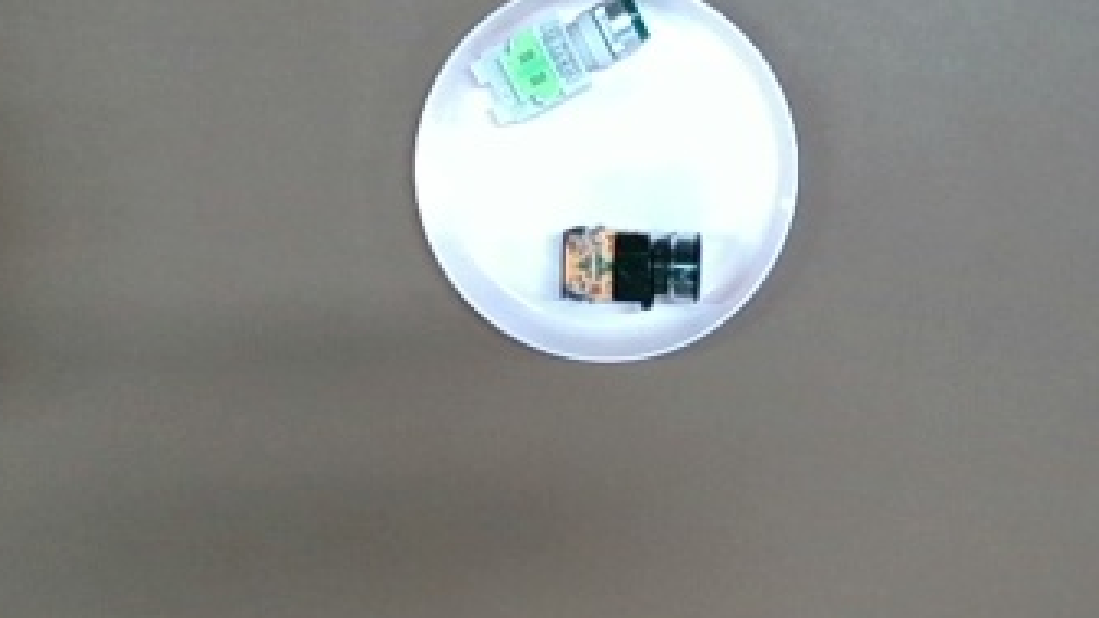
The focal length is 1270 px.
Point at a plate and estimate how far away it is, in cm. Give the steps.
Position in the image: (678, 145)
Edges: (417, 170), (796, 170)
Span in the image = 796 - 417 = 379 px
Physical span ≈ 18.3 cm
Distance from the camera = focal length × physical span / span in the image = 1270 × 18.3 / 379 = 61.3 cm
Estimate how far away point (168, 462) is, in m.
0.654
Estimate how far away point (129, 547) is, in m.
0.662
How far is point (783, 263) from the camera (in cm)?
63.0
